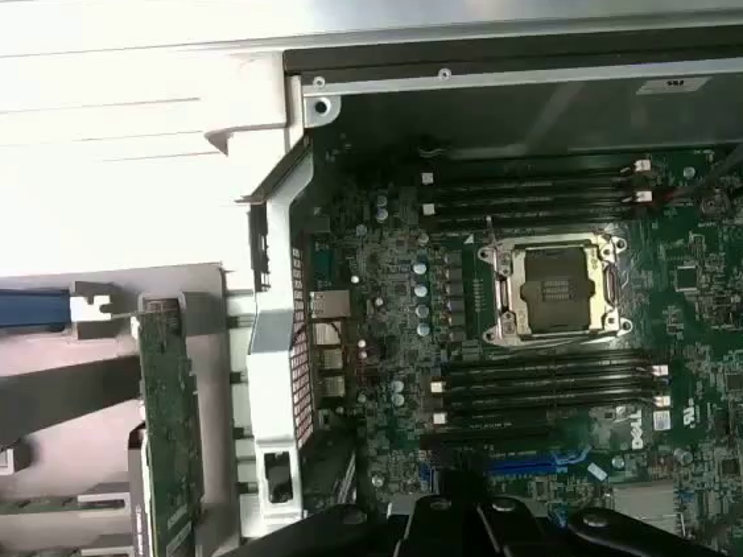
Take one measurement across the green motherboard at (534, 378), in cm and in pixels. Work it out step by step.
Actual size ≈ 23.3 cm
Edges: (525, 160), (539, 499)
Size in pixels = √((539 - 525)² + (499 - 160)²) = 339 px
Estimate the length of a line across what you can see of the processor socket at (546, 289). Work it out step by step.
Actual size ≈ 8.4 cm
Edges: (495, 293), (617, 285)
Size in pixels = √((617 - 495)² + (293 - 285)²) = 122 px
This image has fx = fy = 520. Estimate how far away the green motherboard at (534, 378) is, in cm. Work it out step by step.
Depth = focal length × actual size / size in pixels = 520 × 23.3 / 339 = 35.7 cm
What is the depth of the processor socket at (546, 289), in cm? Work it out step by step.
Depth = focal length × actual size / size in pixels = 520 × 8.4 / 122 = 35.8 cm
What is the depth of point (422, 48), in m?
0.21
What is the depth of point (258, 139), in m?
0.21
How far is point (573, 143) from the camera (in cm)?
33.7
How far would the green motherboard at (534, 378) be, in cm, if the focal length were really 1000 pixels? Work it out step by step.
Depth = focal length × actual size / size in pixels = 1000 × 23.3 / 339 = 68.7 cm
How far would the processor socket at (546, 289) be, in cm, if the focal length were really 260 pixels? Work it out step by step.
Depth = focal length × actual size / size in pixels = 260 × 8.4 / 122 = 17.9 cm
